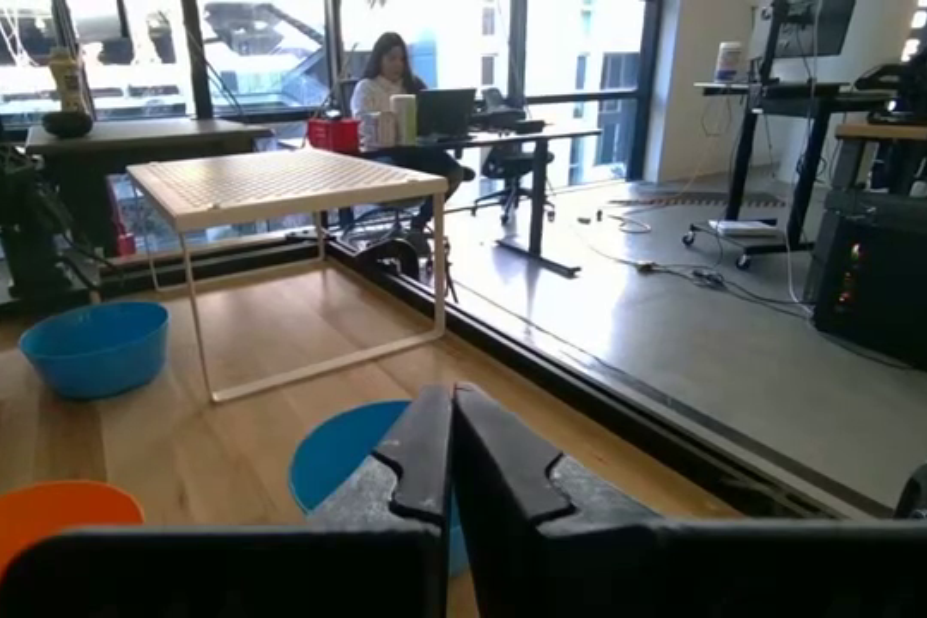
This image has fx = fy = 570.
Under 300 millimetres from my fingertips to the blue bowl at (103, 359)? no
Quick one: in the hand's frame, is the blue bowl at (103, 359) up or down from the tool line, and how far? down by 132 millimetres
